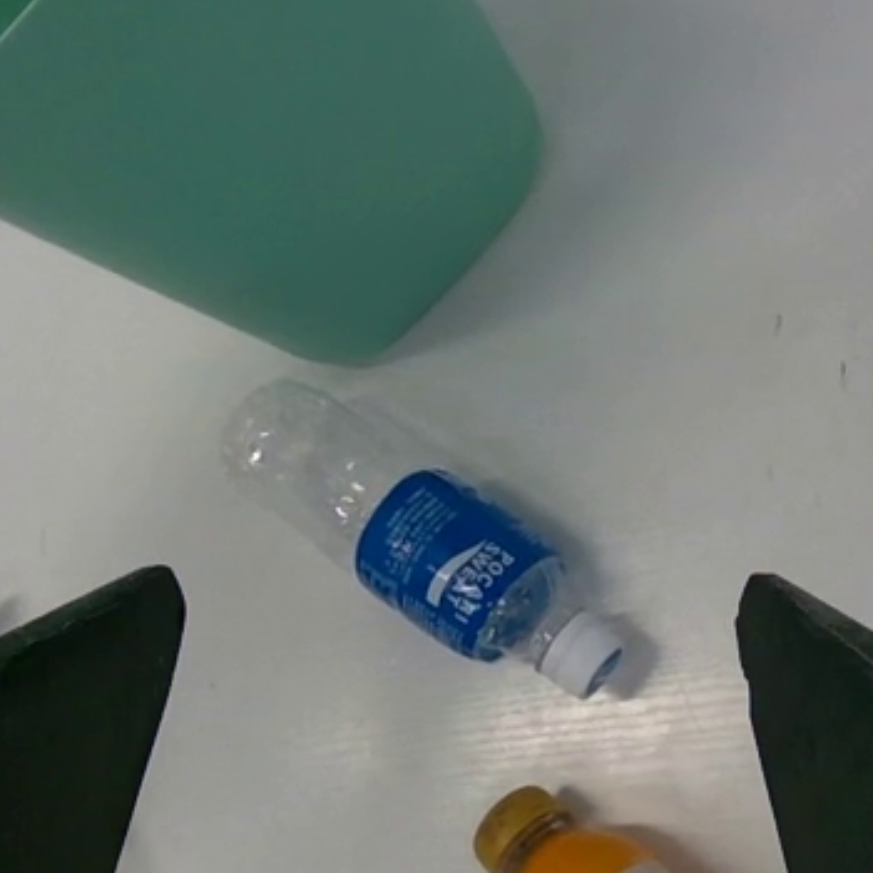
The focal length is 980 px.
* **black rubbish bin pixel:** Black rubbish bin not found
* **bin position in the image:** x=222, y=105
